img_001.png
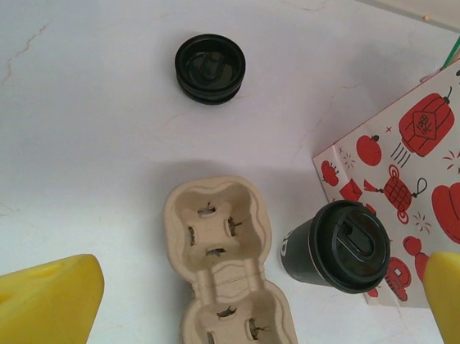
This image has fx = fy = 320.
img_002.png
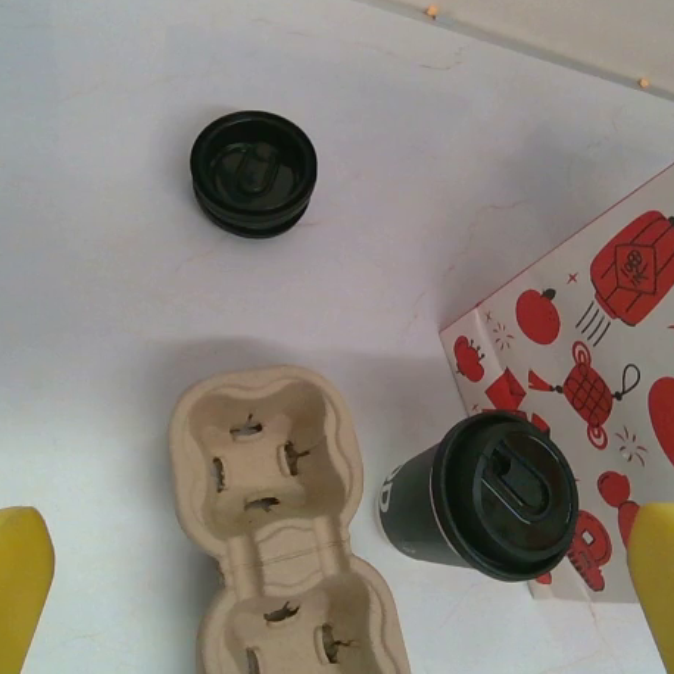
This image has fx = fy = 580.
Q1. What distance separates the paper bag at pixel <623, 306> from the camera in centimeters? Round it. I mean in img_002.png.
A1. about 30 cm

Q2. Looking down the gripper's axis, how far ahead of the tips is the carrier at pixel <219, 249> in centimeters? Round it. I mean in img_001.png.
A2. about 21 cm

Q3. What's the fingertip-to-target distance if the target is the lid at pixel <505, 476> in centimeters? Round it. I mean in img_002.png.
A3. about 23 cm

